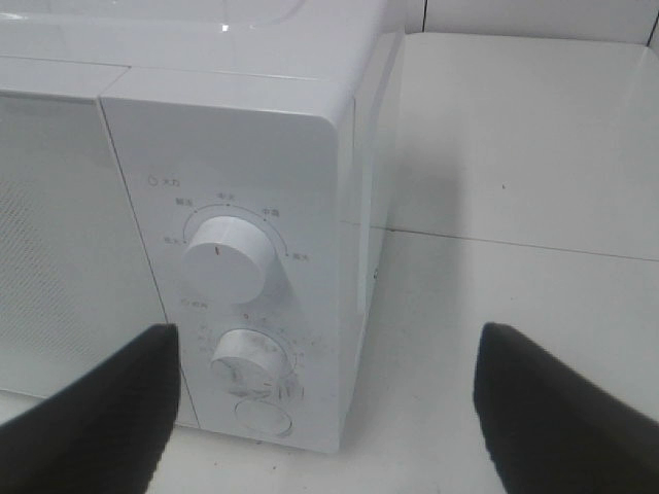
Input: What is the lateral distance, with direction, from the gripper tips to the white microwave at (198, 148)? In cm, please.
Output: 4.9 cm to the left
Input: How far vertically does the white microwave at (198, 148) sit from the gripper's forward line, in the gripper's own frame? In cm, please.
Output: 2.9 cm up
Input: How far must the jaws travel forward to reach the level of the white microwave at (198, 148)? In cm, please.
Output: 9.9 cm
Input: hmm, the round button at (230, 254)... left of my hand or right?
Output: left
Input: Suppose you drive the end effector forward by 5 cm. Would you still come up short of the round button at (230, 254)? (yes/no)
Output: yes
